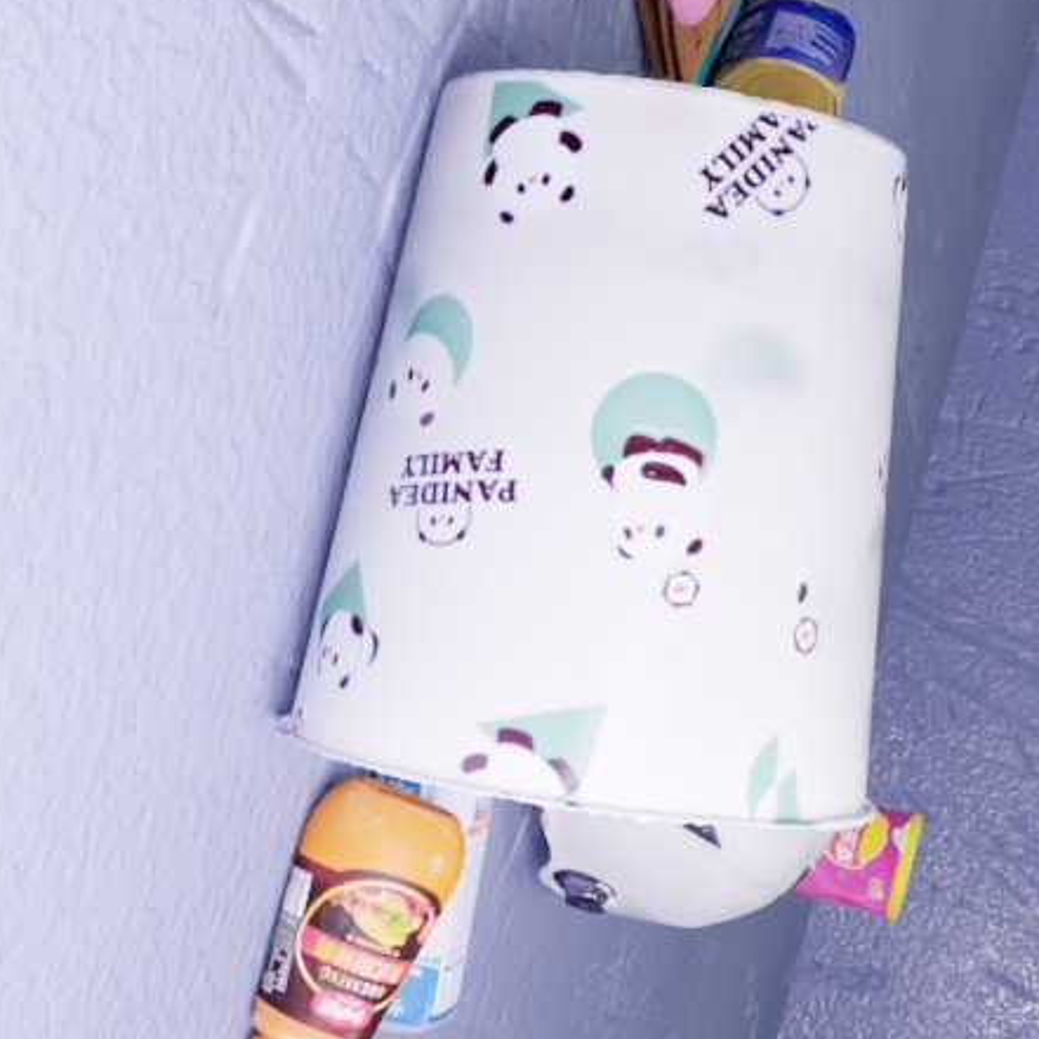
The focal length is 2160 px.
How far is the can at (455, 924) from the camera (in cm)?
96.5
